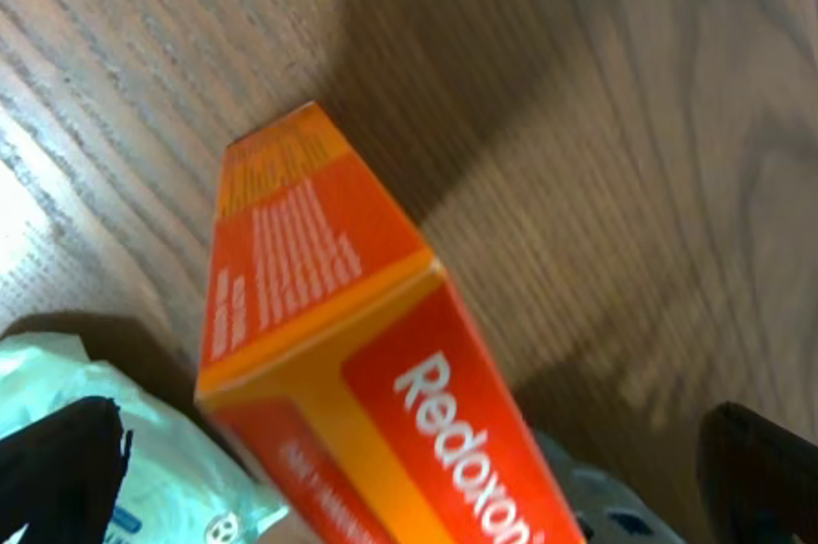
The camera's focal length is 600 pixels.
How far are the fingers' ends from the orange box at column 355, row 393 (inches)? Reply in plain English. Looks like 0.8 inches.
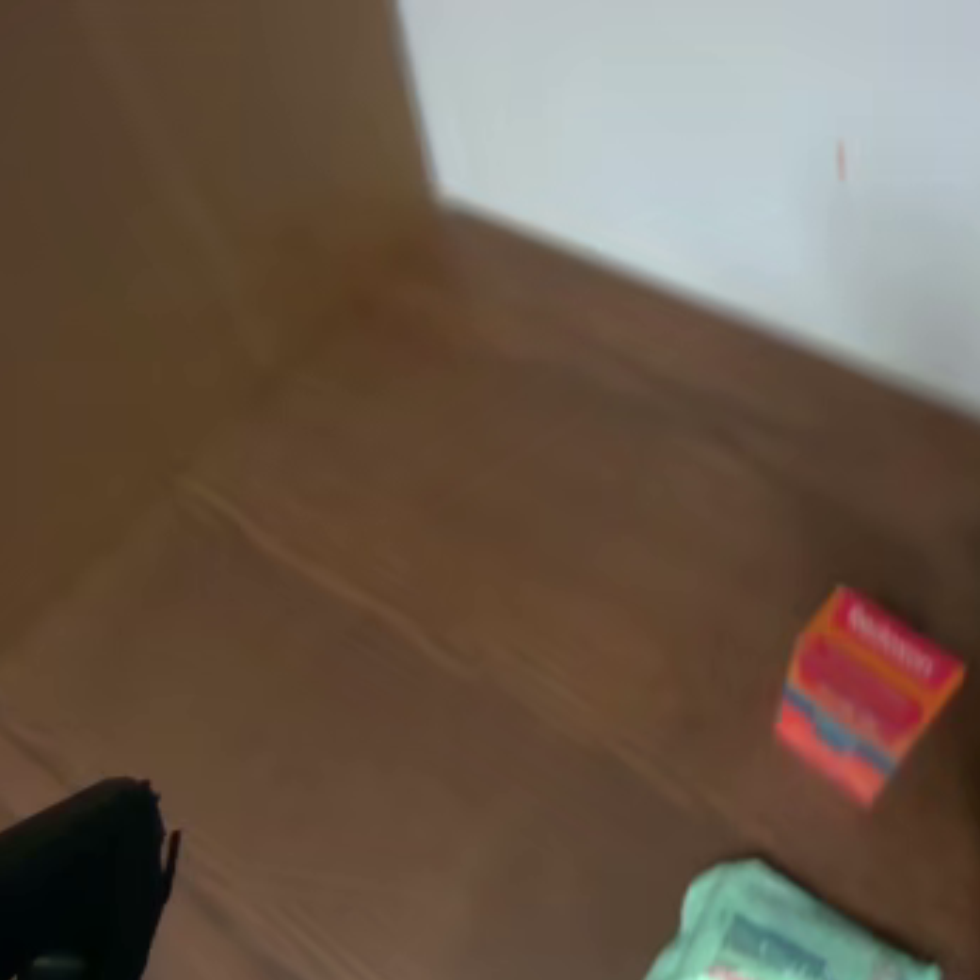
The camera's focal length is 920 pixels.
How far are the fingers' ends from the light blue packet (inches)? Reply in plain English. Looks like 16.4 inches.
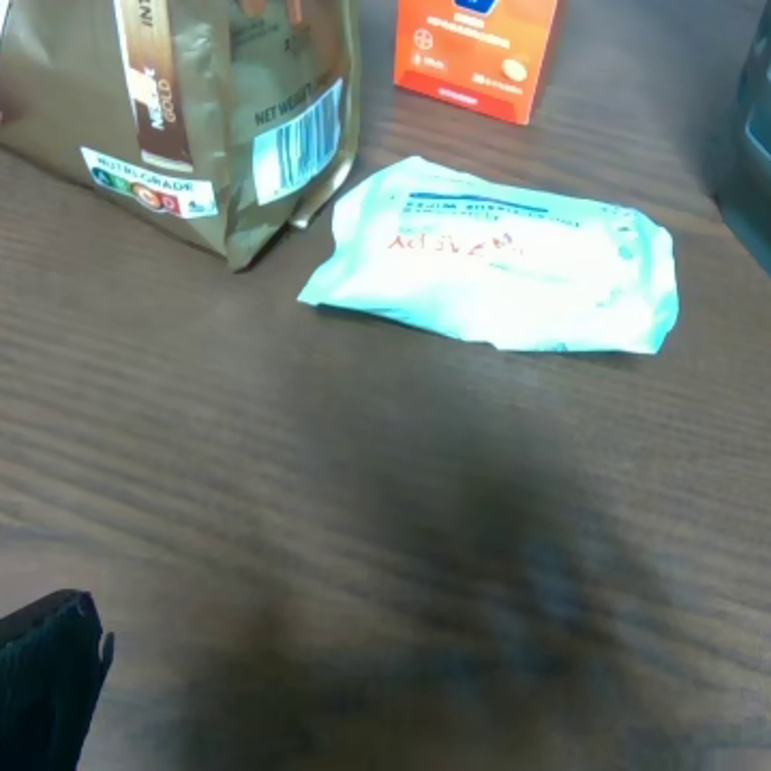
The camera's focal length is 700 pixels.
How far are the fingers' ends from the light blue packet (inches)? Reply in plain English. Looks like 6.3 inches.
